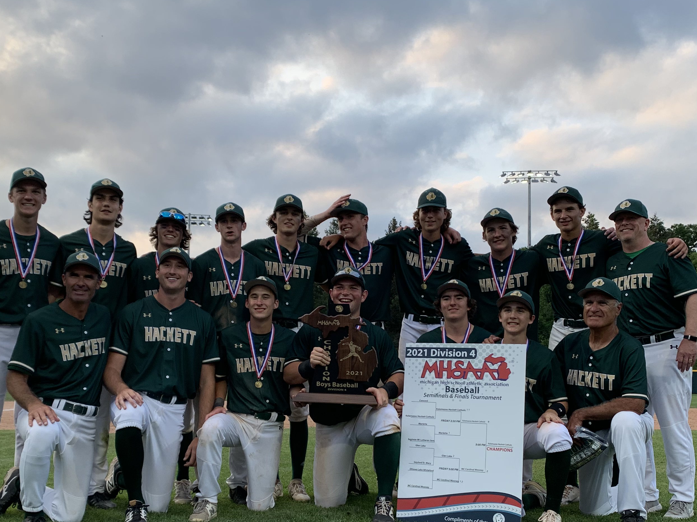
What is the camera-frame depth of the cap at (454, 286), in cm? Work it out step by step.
Edge pixels: (437, 290), (470, 291)
Physical size across the line of sight ≈ 17.6 cm
Size in pixels = sqrt((470 - 437)^2 + (291 - 290)^2) = 33 px
Focal length ≈ 850 px
Depth = focal length * physical size / size in pixels = 850 * 17.6 / 33 = 453.3 cm
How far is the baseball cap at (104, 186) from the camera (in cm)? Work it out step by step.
Edge pixels: (89, 192), (123, 192)
Physical size across the line of sight ≈ 19.4 cm
Size in pixels = 123 - 89 = 34 px
Depth = focal length * physical size / size in pixels = 850 * 19.4 / 34 = 485.0 cm
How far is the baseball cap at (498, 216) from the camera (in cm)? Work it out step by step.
Edge pixels: (479, 222), (515, 224)
Physical size across the line of sight ≈ 20.3 cm
Size in pixels = sqrt((515 - 479)^2 + (224 - 222)^2) = 36 px
Depth = focal length * physical size / size in pixels = 850 * 20.3 / 36 = 479.3 cm
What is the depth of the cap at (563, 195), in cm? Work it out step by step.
Edge pixels: (547, 199), (583, 200)
Physical size across the line of sight ≈ 20.6 cm
Size in pixels = sqrt((583 - 547)^2 + (200 - 199)^2) = 36 px
Depth = focal length * physical size / size in pixels = 850 * 20.6 / 36 = 486.4 cm
